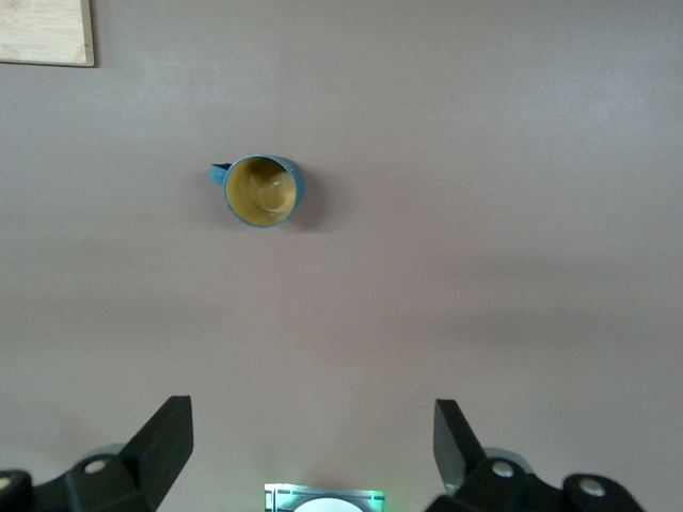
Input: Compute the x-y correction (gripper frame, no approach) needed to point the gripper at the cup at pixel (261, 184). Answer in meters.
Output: left by 0.095 / up by 0.112
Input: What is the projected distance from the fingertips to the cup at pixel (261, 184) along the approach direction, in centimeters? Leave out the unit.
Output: 40.4
